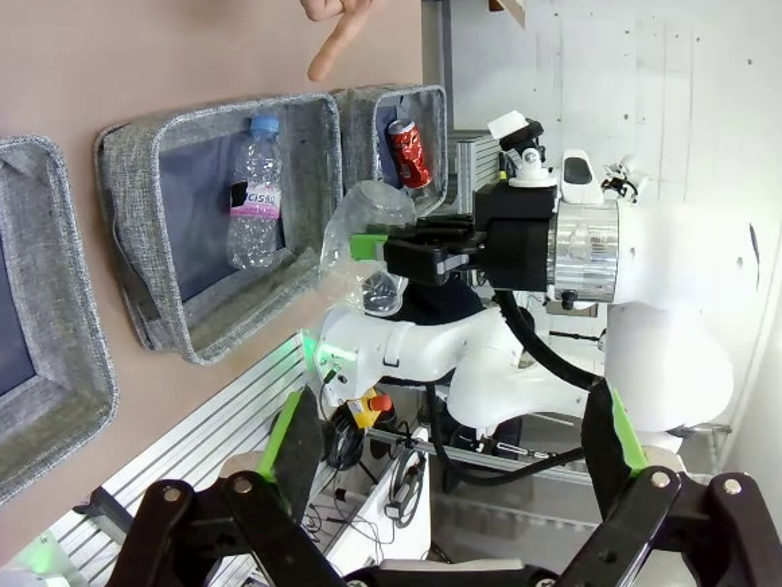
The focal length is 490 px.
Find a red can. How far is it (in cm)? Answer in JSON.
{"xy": [403, 132], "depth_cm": 82.9}
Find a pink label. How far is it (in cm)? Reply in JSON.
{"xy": [263, 199], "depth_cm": 50.3}
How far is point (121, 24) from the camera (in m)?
0.340
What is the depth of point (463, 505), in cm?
303.7
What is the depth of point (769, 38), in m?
2.421
